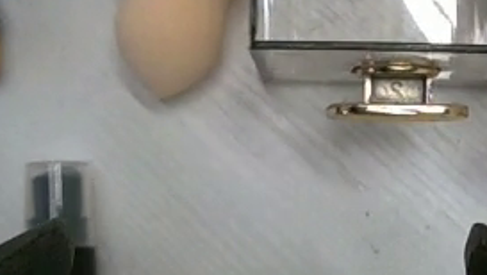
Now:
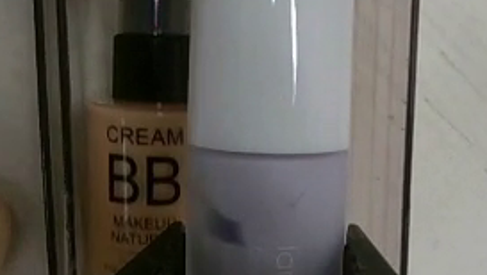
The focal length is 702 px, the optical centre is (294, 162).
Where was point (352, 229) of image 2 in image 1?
on the gripper
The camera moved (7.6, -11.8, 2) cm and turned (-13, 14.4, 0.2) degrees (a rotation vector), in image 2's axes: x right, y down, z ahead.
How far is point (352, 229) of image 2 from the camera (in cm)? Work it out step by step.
Same point in image 1: it moves with the camera, so can't triangulate
Depth ≈ 14.1 cm
